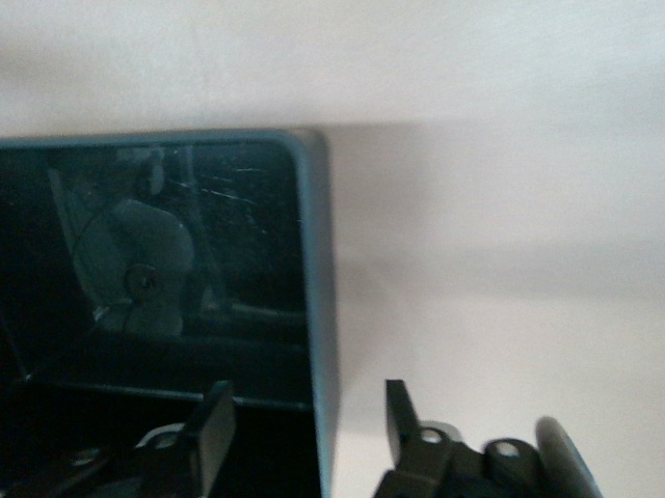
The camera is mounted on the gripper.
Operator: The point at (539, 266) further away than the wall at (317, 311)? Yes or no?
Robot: Yes
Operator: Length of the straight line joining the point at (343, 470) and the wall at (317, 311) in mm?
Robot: 245
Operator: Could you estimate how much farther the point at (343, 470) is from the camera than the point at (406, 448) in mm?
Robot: 242
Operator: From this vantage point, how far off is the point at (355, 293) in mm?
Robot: 284
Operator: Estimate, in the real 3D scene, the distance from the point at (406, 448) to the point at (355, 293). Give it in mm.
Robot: 178
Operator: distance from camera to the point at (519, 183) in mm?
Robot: 239
